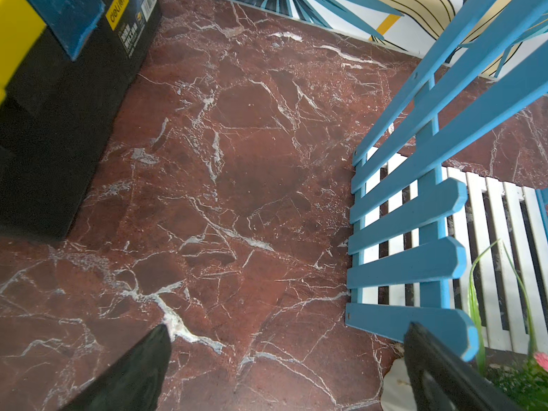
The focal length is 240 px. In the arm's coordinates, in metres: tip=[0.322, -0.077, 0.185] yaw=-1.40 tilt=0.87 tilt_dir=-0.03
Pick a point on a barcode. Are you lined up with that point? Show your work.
Barcode: pixel (150, 0)
Spot straight below the gripper: (250, 311)
Offset right in the image ~ -0.152 m
Offset up in the image ~ 0.353 m
Image right, in the arm's axes = (cos(yaw), sin(yaw)) = (cos(-1.40), sin(-1.40)) = (0.170, -0.985)
Image up, in the arm's axes = (-sin(yaw), cos(yaw)) = (0.985, 0.170)
Move = offset right * image right + offset up * image up = -0.152 * (0.170, -0.985) + 0.353 * (0.985, 0.170) = (0.322, 0.210) m
New position = tip + move = (0.322, -0.077) + (0.322, 0.210) = (0.644, 0.133) m
Distance to move = sqrt(0.322**2 + 0.210**2) = 0.384 m
Lined up (within 0.02 m)? 0.384 >= 0.02, so no
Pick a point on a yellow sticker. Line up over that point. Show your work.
Yellow sticker: pixel (119, 3)
Spot straight below the gripper: (250, 311)
Offset right in the image ~ -0.162 m
Offset up in the image ~ 0.291 m
Image right, in the arm's axes = (cos(yaw), sin(yaw)) = (cos(-1.40), sin(-1.40)) = (0.170, -0.985)
Image up, in the arm's axes = (-sin(yaw), cos(yaw)) = (0.985, 0.170)
Move = offset right * image right + offset up * image up = -0.162 * (0.170, -0.985) + 0.291 * (0.985, 0.170) = (0.259, 0.209) m
New position = tip + move = (0.322, -0.077) + (0.259, 0.209) = (0.581, 0.132) m
Distance to move = sqrt(0.259**2 + 0.209**2) = 0.333 m
Lined up already (within 0.02 m)? 0.333 >= 0.02, so no
